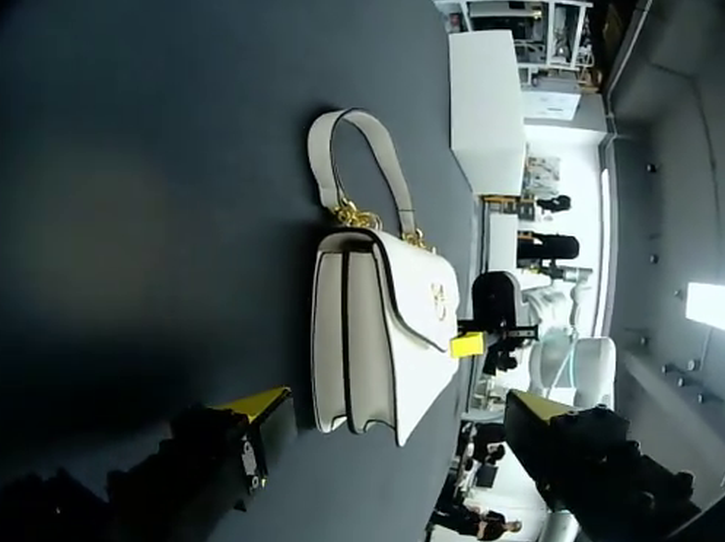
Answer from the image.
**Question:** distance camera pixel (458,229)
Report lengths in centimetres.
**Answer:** About 66.9 cm from the camera.

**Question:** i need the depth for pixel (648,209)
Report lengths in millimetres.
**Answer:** Looks like 3153 mm.

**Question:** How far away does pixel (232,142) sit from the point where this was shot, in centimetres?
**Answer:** I'd estimate 13.3 cm.

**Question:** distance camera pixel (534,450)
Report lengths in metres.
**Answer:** About 0.072 m.

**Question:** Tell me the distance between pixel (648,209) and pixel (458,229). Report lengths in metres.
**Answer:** The distance is about 4.905 m.

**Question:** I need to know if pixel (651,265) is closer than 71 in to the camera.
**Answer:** no

